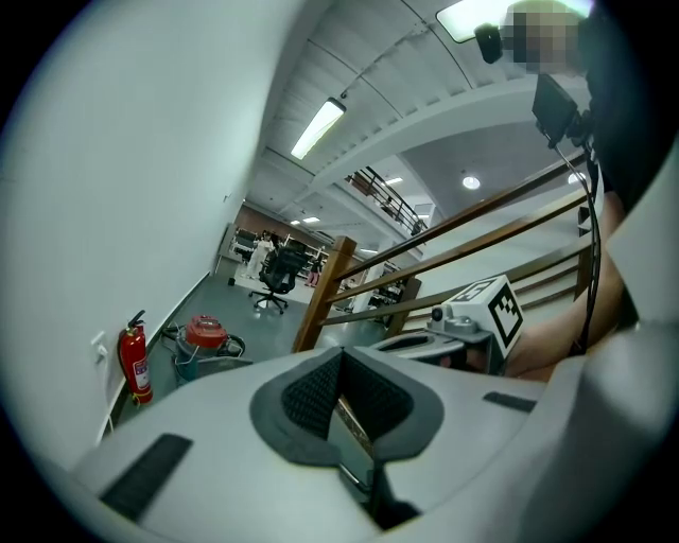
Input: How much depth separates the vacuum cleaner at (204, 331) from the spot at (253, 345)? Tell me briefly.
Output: Looks like 0.71 m.
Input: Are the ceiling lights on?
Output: Yes, they're lit
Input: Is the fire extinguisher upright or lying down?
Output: Upright
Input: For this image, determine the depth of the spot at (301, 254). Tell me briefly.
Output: Depth: 2.34 m.
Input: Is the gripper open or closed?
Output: The gripper's jaws look partly open, with a gap between them.
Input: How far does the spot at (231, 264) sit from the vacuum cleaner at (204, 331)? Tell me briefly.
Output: About 2.42 m.
